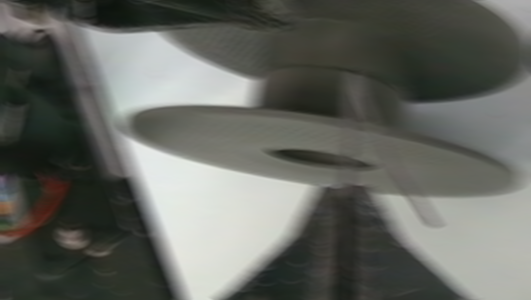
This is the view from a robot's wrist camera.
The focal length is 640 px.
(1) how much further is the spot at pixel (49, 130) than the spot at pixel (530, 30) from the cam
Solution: 2.7 in farther.
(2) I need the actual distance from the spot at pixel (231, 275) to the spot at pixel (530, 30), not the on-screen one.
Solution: 10.4 in
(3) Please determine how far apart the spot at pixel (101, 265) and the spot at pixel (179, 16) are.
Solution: Best guess: 11.1 in.
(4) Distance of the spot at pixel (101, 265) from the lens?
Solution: Roughly 18.8 in.
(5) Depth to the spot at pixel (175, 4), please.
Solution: Somewhere near 9.4 in.
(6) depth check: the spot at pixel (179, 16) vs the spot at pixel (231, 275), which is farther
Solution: The spot at pixel (231, 275) is farther.
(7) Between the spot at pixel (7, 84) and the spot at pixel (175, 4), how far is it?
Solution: Close to 9.1 in.
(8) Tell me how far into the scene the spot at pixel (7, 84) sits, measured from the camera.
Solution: Depth: 16.9 in.
